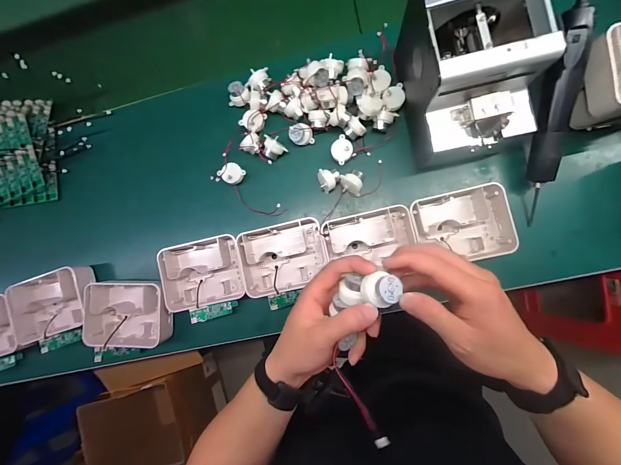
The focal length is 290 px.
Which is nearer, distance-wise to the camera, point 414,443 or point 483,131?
point 483,131

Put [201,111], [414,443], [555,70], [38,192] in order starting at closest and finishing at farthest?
1. [555,70]
2. [414,443]
3. [38,192]
4. [201,111]

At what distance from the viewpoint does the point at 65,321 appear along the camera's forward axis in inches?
19.80

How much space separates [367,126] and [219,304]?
0.36 meters

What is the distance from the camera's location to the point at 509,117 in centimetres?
35.0

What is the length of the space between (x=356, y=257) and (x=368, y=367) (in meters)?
0.30

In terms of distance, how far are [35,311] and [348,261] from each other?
0.55 metres

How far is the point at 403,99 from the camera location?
16.56 inches

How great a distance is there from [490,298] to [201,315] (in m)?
0.38

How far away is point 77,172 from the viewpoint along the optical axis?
52.4 cm

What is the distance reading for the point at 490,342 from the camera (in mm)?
229

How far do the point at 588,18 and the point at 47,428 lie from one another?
1.68 m

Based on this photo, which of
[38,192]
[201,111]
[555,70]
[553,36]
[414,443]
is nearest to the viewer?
[553,36]

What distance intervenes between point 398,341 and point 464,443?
15.9 centimetres

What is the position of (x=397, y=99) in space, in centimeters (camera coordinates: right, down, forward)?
(12.9, -19.7, 42.2)

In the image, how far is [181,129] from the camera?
61.6 cm

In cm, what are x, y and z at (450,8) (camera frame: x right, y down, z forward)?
(15.3, -24.4, 31.0)

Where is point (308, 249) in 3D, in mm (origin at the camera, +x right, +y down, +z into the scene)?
(-4, 26, 445)

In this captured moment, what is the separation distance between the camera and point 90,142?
50.1 cm

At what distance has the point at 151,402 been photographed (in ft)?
3.58

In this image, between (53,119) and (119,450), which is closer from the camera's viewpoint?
(53,119)

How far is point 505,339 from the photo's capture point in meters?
0.23

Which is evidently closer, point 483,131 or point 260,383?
point 260,383
